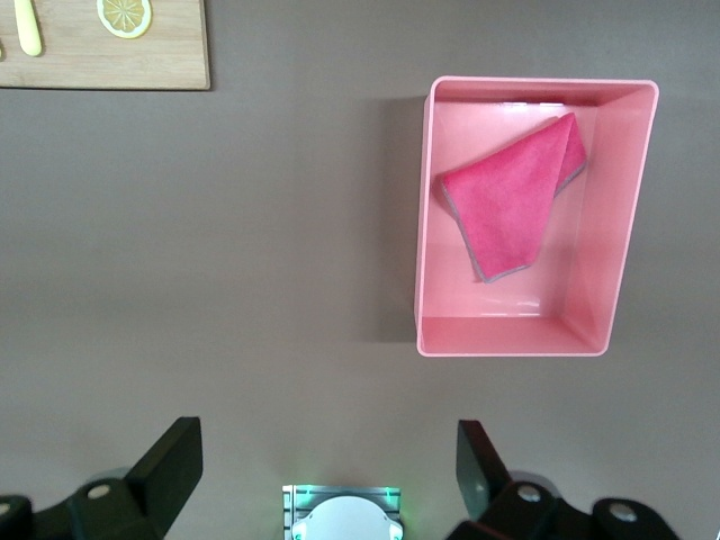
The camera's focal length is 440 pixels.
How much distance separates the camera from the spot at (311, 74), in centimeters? About 53.4 cm.
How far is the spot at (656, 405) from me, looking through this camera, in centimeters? About 68.4 cm.
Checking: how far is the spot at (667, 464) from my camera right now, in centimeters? About 71.8 cm.
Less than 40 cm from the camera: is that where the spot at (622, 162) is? No.
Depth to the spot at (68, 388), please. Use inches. About 25.8 in.
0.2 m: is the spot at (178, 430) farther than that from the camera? No.
